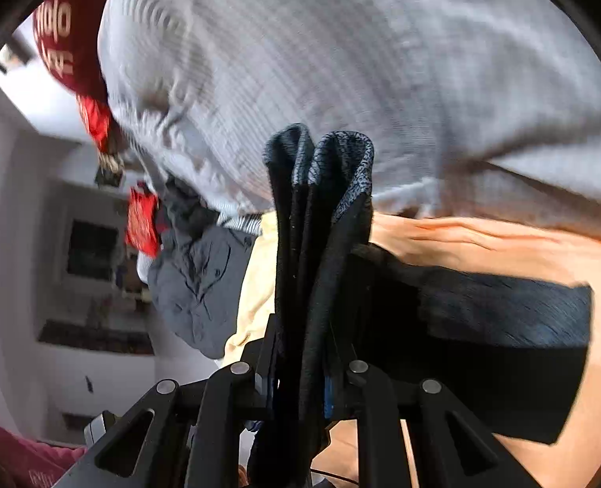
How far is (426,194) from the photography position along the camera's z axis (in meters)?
0.241

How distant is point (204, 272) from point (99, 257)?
3808mm

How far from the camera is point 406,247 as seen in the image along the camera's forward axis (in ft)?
0.979

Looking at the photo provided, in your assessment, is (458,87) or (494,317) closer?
(458,87)

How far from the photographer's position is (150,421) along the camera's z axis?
49mm

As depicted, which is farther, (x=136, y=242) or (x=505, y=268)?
(x=136, y=242)

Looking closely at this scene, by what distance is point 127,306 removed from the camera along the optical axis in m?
3.275

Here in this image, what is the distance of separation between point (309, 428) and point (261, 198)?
0.420 meters

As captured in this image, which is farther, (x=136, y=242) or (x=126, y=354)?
(x=126, y=354)

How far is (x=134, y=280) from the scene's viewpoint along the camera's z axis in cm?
293.7

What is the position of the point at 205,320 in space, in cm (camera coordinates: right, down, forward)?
(-26.1, 20.8, 60.9)

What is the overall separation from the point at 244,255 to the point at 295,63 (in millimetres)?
461

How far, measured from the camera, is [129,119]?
0.403 meters

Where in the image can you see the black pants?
[500,346]

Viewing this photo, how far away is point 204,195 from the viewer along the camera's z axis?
615 mm

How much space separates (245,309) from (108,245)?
160.09 inches

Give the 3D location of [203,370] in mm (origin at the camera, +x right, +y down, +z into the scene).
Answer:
(-966, 1250, 2030)

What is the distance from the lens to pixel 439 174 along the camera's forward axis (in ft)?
0.663
